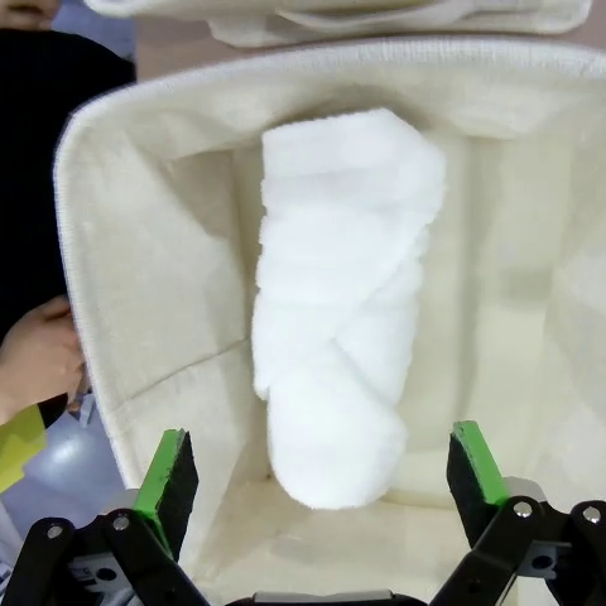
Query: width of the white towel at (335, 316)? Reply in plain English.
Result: Something like 8 centimeters.
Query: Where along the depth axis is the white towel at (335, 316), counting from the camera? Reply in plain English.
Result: It's roughly 21 centimeters from the lens.
